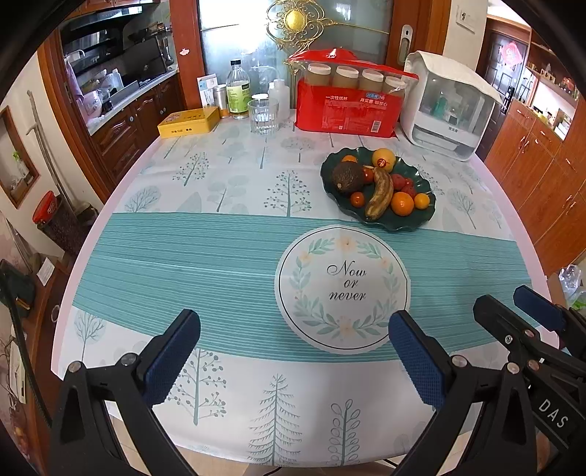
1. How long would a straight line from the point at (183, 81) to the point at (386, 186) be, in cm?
73.9 cm
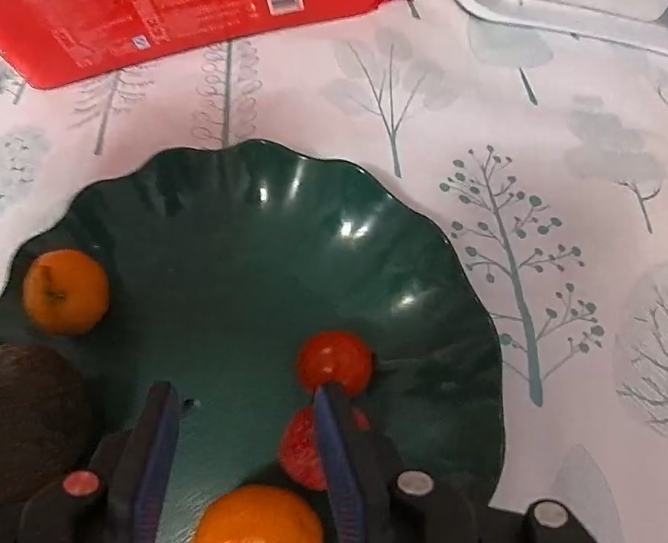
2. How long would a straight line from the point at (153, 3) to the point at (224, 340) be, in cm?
21.1 cm
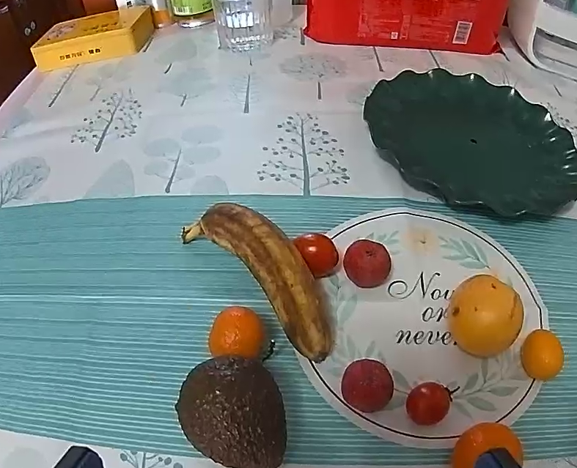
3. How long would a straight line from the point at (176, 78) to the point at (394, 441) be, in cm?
49.6 cm
